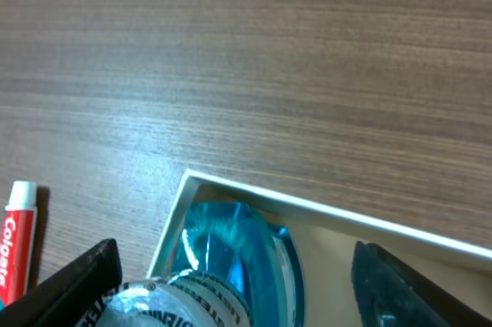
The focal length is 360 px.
Input: Which vertical adjustment, up or down in the camera picture, aims the jaws straight at the Colgate toothpaste tube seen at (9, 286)?
Output: Down.
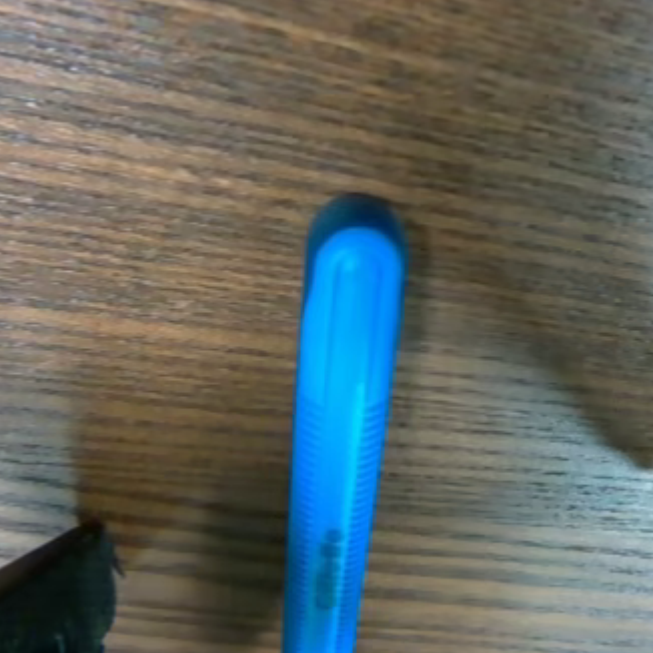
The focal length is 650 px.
Input: Which vertical adjustment, up or down in the camera picture, aims the jaws straight at the blue toothbrush handle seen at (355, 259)?
Output: Up.
